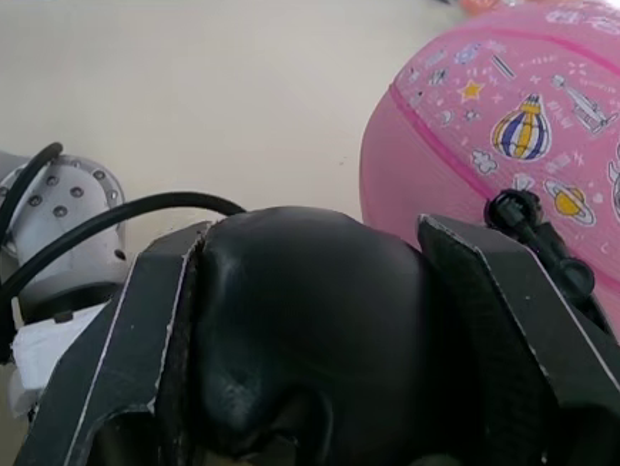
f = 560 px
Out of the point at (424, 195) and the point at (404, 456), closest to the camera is the point at (404, 456).
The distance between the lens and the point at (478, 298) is 0.073 m.
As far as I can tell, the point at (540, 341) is 0.064 m from the camera.
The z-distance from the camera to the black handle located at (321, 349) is 0.067 m.
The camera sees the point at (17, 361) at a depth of 0.161 m.
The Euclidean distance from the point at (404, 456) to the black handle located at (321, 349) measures 0.015 m.
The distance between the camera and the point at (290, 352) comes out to 0.066 m.
